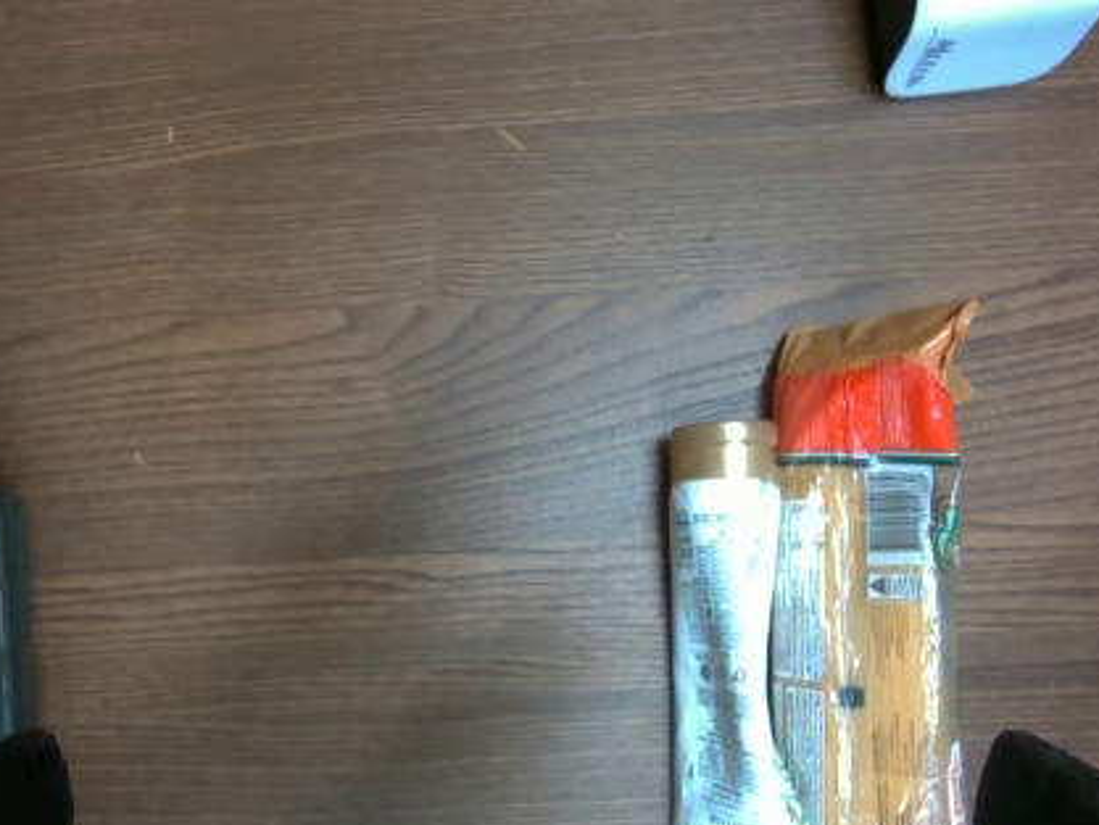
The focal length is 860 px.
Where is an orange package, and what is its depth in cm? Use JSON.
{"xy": [871, 386], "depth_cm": 37.0}
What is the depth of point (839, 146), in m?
0.430
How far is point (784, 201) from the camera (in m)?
0.427
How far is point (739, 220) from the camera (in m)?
0.427
